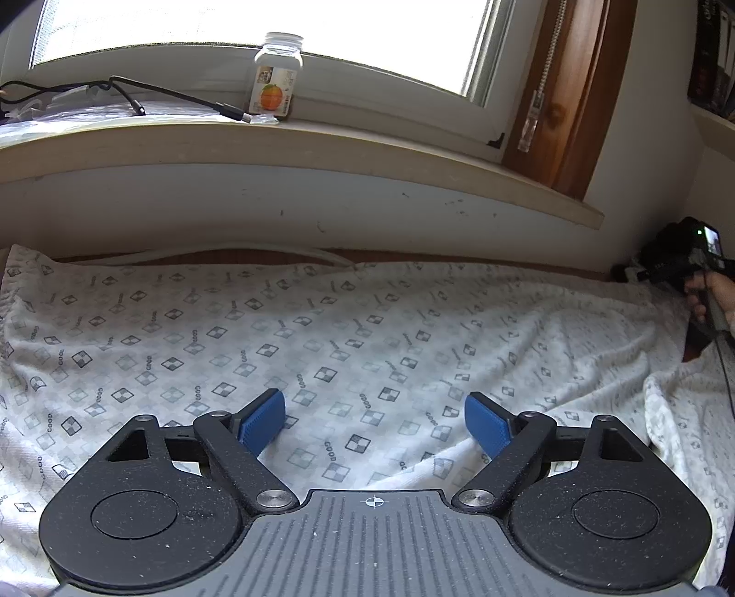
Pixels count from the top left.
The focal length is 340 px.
[INFO] depth at the surface at [393, 300]: 270 millimeters
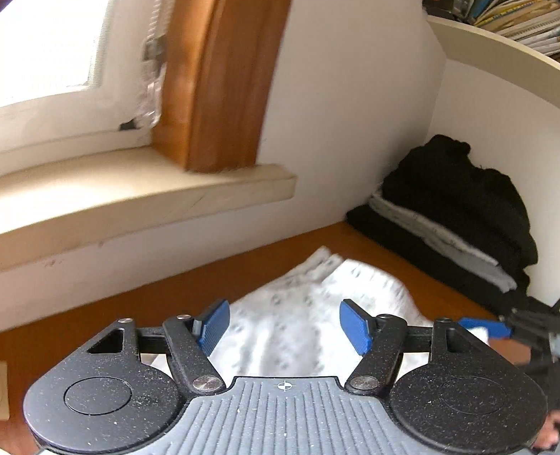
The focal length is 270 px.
[INFO] depth at the surface at [74, 112]: 194 millimeters
